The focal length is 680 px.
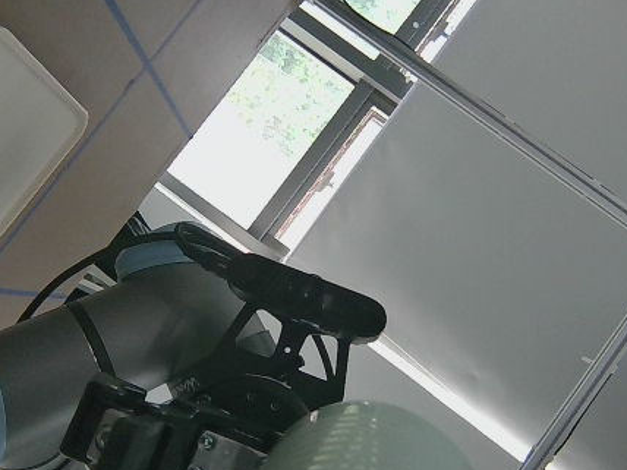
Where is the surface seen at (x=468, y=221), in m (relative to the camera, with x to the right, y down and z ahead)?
(0.381, -0.032, 1.695)

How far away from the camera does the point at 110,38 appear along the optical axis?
2.718 ft

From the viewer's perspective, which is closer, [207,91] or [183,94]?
[183,94]

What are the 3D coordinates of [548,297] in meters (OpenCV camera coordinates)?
(0.578, 0.156, 1.689)

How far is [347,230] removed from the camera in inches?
68.87

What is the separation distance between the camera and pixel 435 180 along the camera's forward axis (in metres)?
1.698

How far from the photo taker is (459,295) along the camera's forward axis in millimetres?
1707

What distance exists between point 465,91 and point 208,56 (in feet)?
1.717

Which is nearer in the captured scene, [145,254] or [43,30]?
[145,254]

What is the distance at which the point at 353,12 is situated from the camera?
136.6 cm

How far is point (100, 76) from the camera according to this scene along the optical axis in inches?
34.20

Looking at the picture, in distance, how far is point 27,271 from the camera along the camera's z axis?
106.4 cm

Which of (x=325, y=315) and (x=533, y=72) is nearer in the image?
(x=325, y=315)

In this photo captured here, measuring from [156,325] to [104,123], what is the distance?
1.980 feet

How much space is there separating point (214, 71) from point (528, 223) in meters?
0.884

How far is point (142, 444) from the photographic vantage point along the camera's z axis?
22.5 centimetres

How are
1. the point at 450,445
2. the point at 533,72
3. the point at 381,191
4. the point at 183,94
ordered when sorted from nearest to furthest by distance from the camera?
the point at 450,445 < the point at 183,94 < the point at 381,191 < the point at 533,72

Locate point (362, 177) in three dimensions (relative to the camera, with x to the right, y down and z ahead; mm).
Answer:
(124, -145, 1734)

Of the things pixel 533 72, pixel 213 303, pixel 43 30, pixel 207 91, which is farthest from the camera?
pixel 533 72

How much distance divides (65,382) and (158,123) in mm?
803

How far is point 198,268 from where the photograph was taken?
46.3cm

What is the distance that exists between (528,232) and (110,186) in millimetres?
1029

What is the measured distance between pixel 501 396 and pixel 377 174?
63.4 cm
